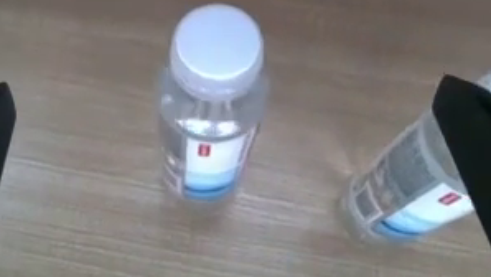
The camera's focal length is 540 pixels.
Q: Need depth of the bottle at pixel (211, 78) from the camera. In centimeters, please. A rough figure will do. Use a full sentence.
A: The range from the camera to the bottle at pixel (211, 78) is 25 cm.
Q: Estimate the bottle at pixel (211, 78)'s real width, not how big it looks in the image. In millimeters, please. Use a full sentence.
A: The true width of the bottle at pixel (211, 78) is 55 mm.
